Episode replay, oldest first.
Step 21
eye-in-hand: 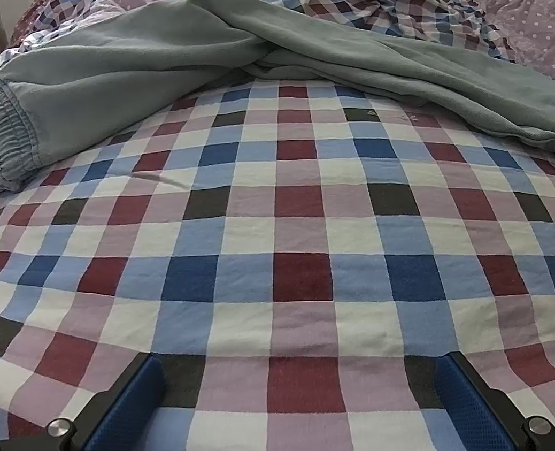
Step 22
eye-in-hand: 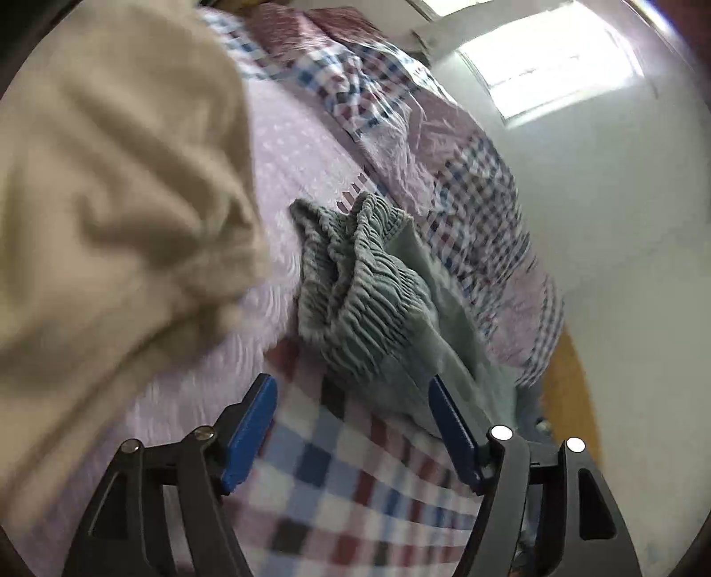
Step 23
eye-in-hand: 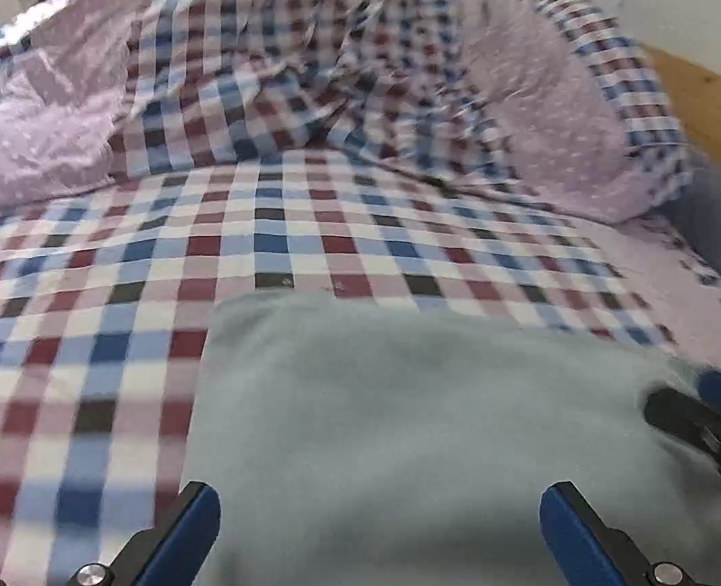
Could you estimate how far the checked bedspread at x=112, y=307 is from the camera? 9.2 in or so.
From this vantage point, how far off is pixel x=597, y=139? Roughly 21.8 in from the viewpoint.
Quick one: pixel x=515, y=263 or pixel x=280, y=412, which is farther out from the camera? pixel x=515, y=263
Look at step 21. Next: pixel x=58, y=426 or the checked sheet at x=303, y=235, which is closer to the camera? The closer one is pixel x=58, y=426.
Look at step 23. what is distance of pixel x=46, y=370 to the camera Maybe 7.4 in.
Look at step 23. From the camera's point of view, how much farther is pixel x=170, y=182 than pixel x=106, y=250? by 4.4 in
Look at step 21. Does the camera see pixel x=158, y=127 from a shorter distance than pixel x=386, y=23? Yes.
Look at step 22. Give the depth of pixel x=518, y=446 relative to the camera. I'd estimate 2.4 in.
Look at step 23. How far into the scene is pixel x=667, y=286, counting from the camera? Somewhere near 16.2 in.
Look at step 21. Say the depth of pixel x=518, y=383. Close to 3.7 in.
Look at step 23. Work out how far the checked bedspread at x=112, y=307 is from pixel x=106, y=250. Approximately 3.0 in.
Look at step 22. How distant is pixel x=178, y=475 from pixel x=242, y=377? They're about 2.9 in apart.
